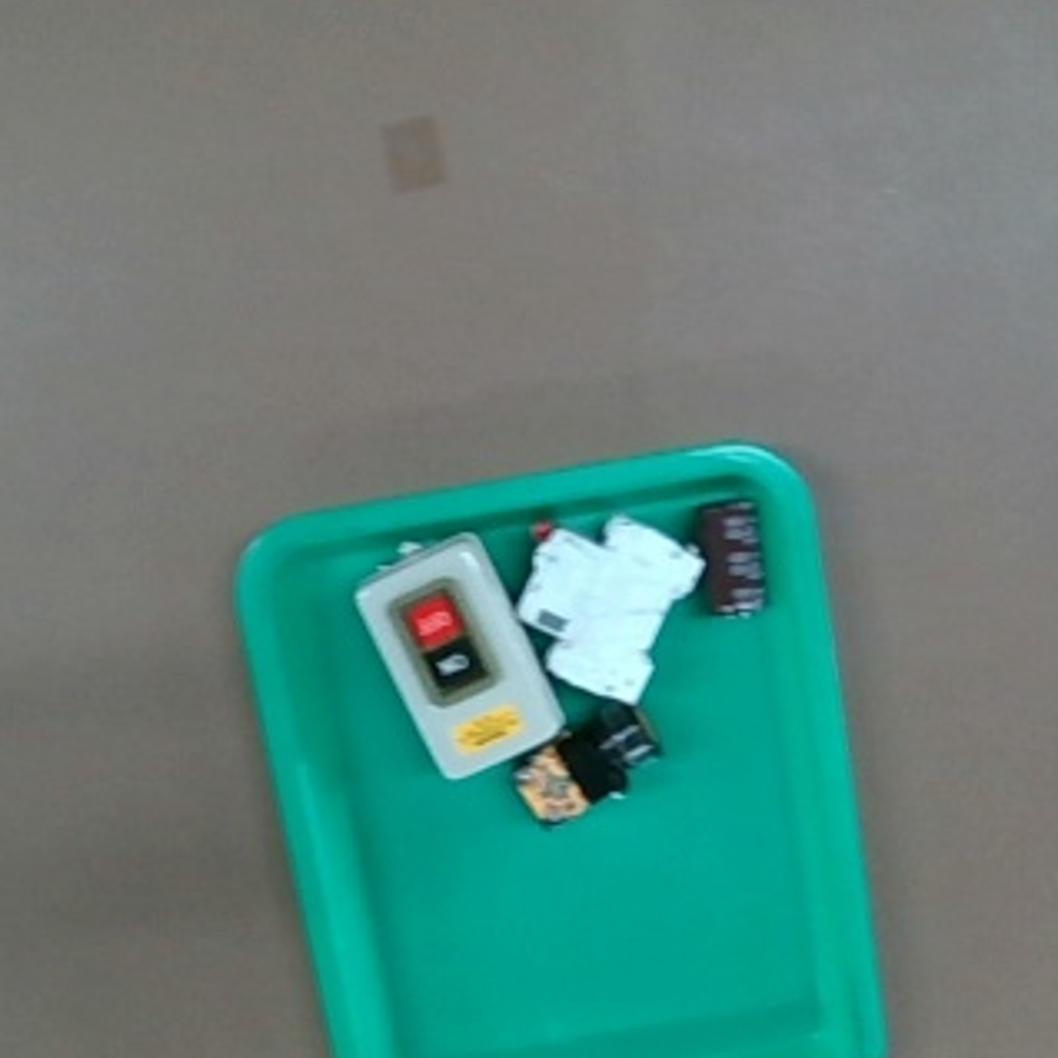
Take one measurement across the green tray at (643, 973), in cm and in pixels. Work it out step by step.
Real size: about 26.4 cm
Edges: (294, 860), (849, 765)
Size in pixels = sqrt((849 - 294)^2 + (860 - 765)^2) = 563 px
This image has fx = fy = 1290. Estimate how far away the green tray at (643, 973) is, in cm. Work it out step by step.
Distance = focal length * real size / size in pixels = 1290 * 26.4 / 563 = 60.5 cm
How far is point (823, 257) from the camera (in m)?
0.590
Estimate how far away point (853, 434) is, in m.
0.603
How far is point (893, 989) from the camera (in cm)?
65.0
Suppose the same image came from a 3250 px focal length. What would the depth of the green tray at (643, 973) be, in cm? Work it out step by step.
Distance = focal length * real size / size in pixels = 3250 * 26.4 / 563 = 152.4 cm
